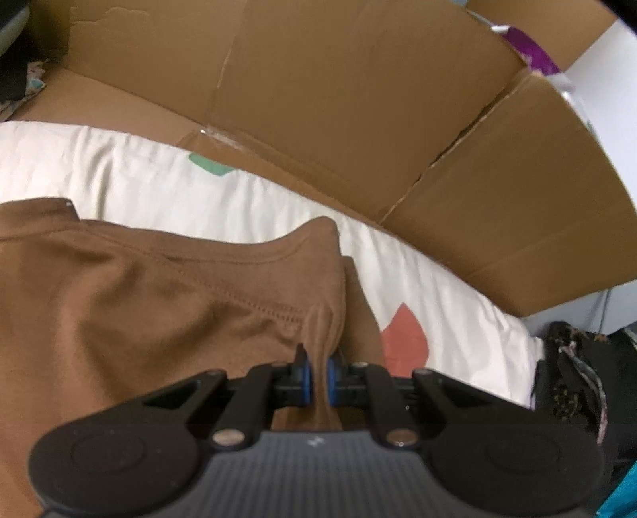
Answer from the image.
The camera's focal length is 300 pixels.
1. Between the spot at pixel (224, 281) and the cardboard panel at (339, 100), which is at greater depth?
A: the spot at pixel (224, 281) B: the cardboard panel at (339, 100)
B
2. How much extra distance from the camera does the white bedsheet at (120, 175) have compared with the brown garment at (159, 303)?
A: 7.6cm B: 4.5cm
B
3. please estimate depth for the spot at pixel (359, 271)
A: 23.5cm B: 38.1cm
A
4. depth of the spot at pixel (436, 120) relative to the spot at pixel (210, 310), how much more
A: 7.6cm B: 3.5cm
B
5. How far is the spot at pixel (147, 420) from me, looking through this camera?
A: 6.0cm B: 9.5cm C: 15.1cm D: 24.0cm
A
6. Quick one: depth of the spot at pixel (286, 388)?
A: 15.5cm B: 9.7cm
B
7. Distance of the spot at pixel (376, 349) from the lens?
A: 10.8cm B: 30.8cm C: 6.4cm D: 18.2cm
D
